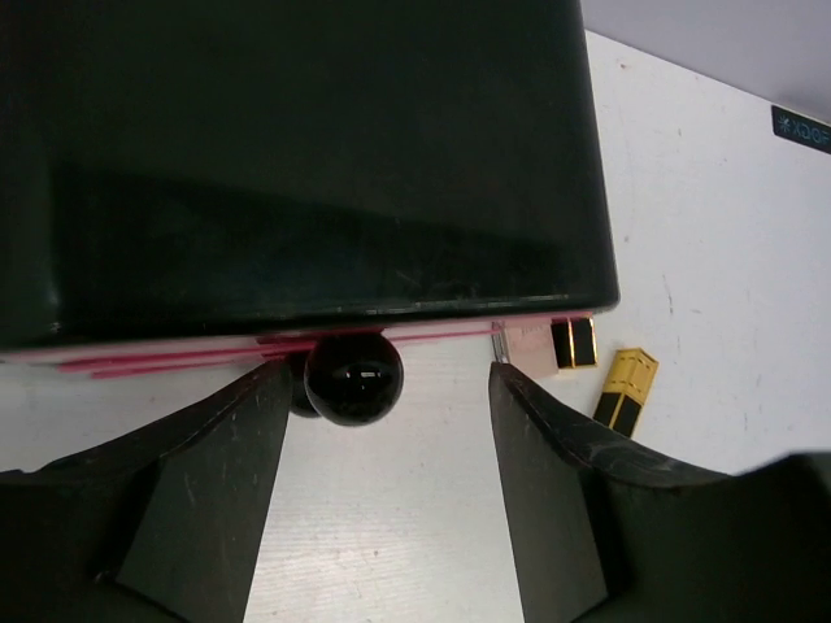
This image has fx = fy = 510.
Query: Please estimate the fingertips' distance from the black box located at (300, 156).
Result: 2.5 in
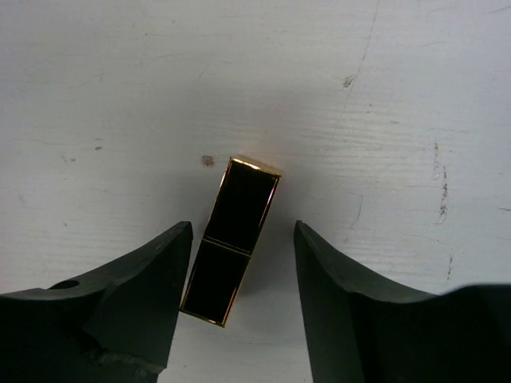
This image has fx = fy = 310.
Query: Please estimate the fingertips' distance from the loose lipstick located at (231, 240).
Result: 0.7 in
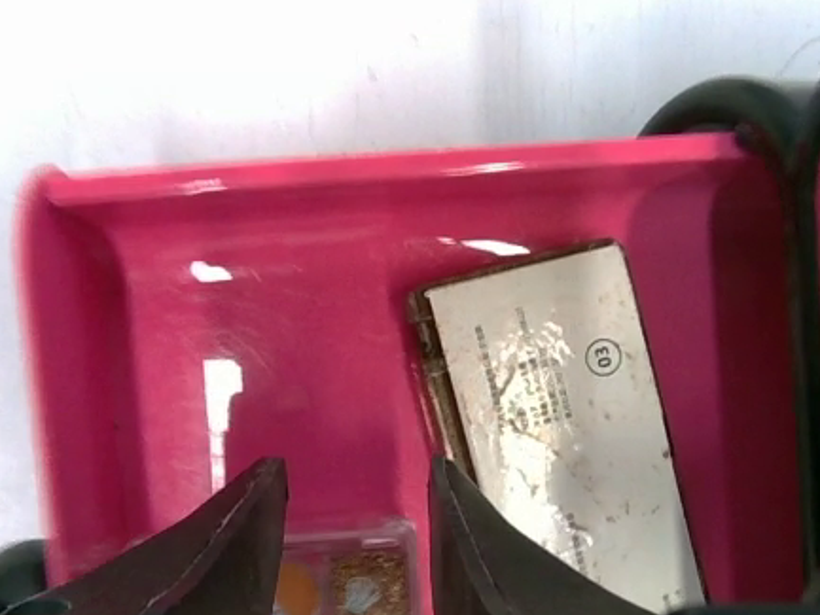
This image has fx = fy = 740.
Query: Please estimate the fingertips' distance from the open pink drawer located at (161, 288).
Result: 2.5 in
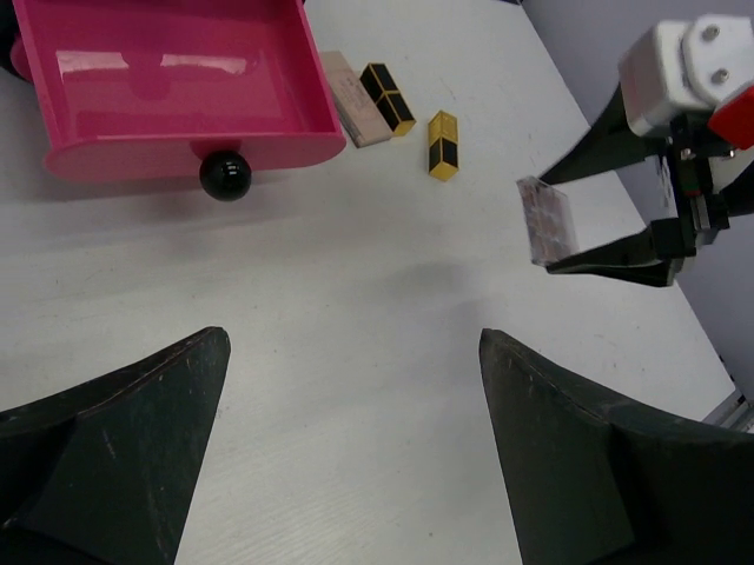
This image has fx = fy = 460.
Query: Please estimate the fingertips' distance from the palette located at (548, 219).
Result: 10.0 in
